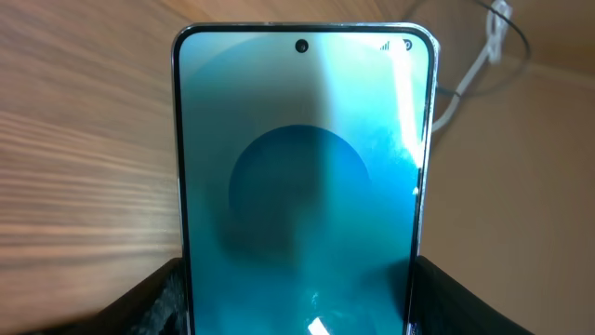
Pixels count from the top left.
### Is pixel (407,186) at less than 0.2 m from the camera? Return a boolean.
True

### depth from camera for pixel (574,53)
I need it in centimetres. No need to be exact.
68 cm

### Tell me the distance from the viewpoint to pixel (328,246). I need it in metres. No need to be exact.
0.09 m

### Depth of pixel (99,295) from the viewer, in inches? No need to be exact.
14 in

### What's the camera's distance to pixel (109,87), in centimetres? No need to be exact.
24 cm

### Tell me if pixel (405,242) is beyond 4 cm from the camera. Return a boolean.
True

